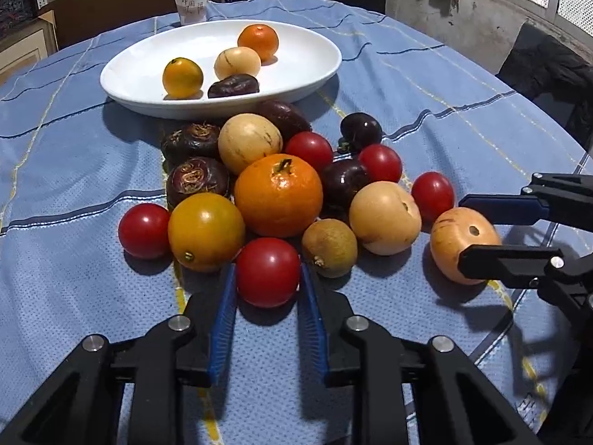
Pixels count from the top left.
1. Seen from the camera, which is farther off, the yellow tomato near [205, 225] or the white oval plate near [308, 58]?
the white oval plate
